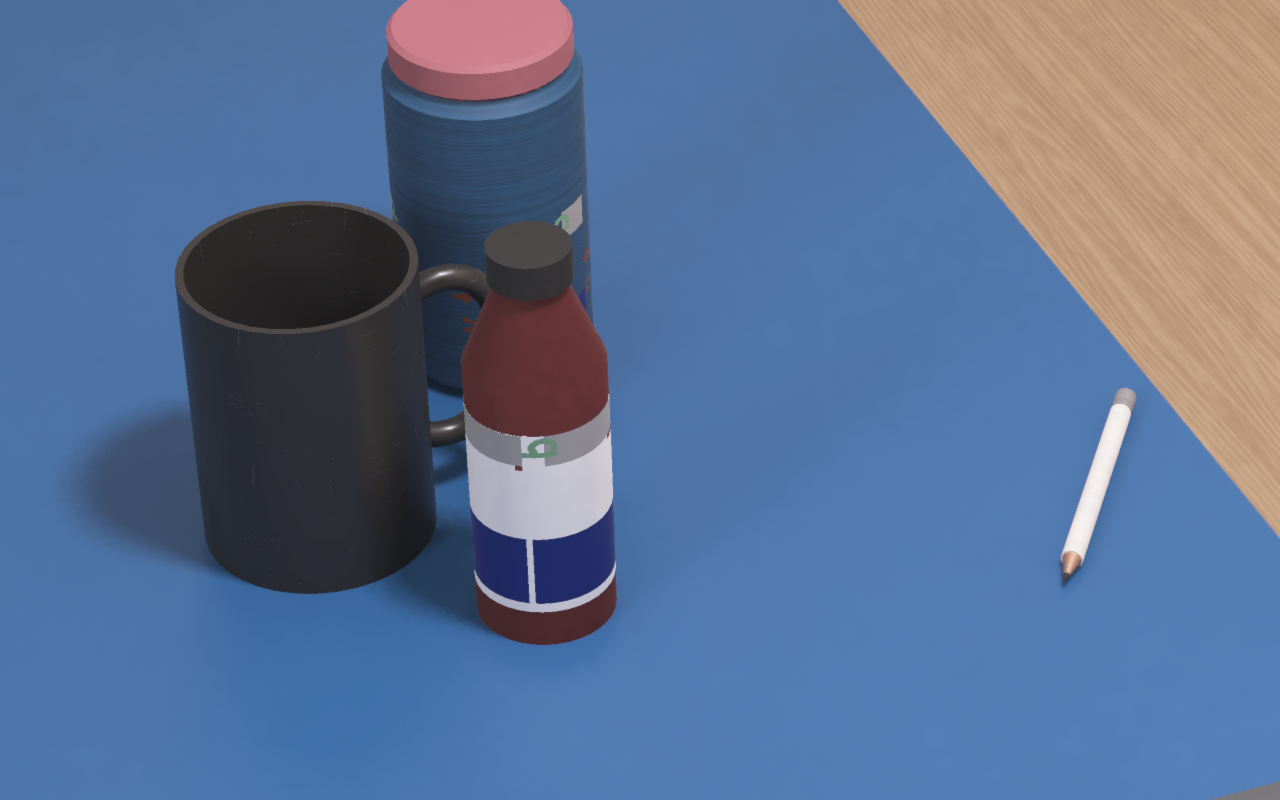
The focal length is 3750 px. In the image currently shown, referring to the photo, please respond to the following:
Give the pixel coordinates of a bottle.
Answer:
(538, 445)

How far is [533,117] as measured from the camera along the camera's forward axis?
139.4cm

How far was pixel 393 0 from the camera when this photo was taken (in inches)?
68.01

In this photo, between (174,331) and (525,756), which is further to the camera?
(174,331)

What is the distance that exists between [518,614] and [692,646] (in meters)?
0.06

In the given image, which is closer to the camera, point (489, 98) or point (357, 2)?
point (489, 98)

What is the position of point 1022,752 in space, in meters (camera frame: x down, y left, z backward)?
(0.121, -0.131, -1.284)

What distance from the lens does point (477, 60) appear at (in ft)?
4.54

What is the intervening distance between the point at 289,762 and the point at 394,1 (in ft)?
1.75

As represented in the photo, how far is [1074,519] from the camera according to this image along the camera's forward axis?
1380 millimetres

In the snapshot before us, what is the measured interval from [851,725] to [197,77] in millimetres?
530

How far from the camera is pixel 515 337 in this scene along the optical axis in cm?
127.3

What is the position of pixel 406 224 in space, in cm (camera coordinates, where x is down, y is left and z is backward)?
(-6.7, 8.9, -143.3)

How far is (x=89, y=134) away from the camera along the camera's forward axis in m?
1.64

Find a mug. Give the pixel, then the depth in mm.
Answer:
(313, 399), 1317 mm

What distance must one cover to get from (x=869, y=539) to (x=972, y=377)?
4.43 inches

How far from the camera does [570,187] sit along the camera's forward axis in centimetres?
142.6

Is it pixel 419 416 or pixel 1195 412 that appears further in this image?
pixel 1195 412

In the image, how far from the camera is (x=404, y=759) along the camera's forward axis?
50.79 inches
